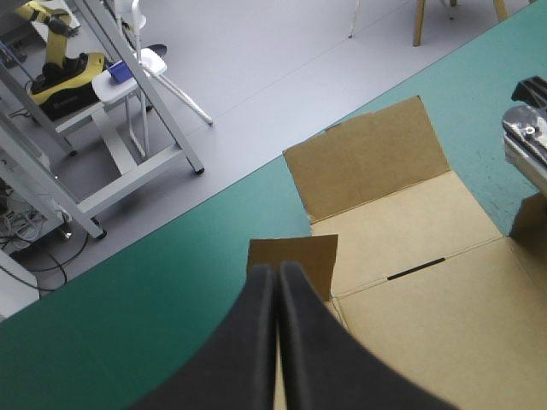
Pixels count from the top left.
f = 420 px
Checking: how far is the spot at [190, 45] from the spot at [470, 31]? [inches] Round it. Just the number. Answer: 84
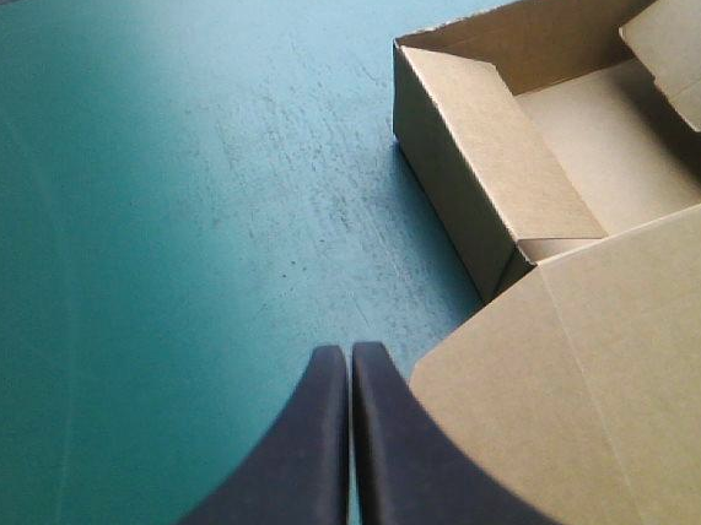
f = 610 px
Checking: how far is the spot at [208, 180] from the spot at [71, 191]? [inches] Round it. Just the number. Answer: 5
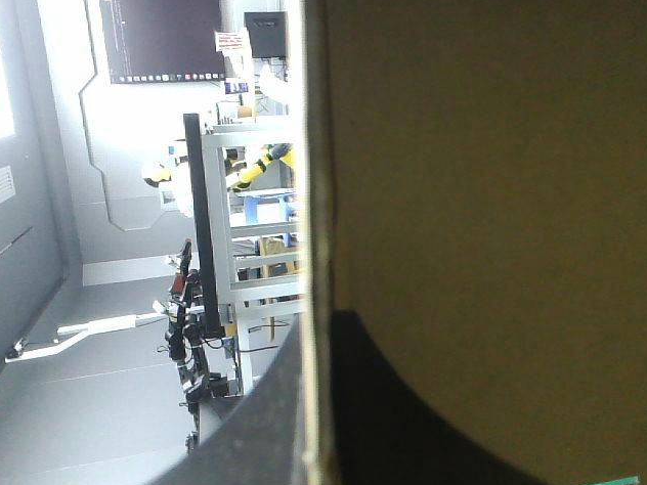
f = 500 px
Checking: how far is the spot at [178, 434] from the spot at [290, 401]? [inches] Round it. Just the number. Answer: 162
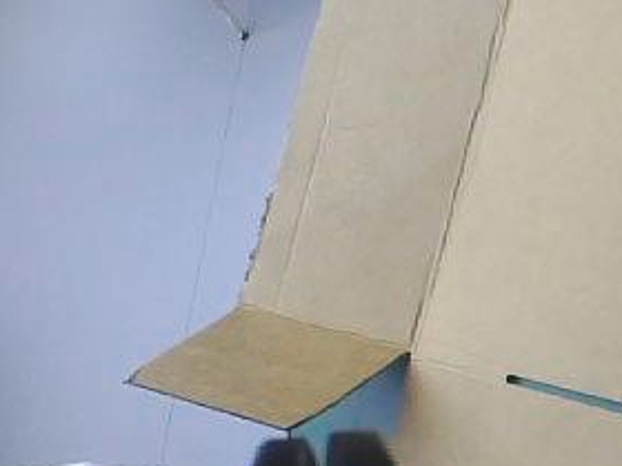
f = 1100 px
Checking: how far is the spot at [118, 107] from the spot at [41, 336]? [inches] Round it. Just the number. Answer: 28
